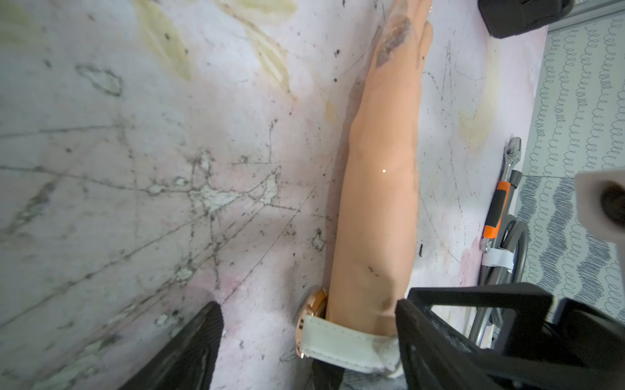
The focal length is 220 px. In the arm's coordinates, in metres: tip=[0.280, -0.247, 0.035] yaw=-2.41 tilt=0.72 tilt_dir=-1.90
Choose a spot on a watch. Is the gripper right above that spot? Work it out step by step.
Watch: at (312, 323)
Going straight down, the gripper lands at: (279, 287)
Offset right in the picture: about 0.012 m
Offset up in the picture: about -0.017 m
Picture right, in the arm's axes = (cos(yaw), sin(yaw)) = (cos(-2.41), sin(-2.41)) = (-0.744, -0.668)
Picture up, in the arm's axes = (-sin(yaw), cos(yaw)) = (0.668, -0.744)
Move = offset right * picture right + offset up * picture up = 0.012 * (-0.744, -0.668) + (-0.017) * (0.668, -0.744) = (-0.020, 0.005) m
Target = tip + move = (0.280, -0.247) + (-0.020, 0.005) = (0.260, -0.242) m
Length of the move = sqrt((-0.020)^2 + 0.005^2) = 0.021 m
Lined up (within 0.02 m)? 0.021 >= 0.02, so no
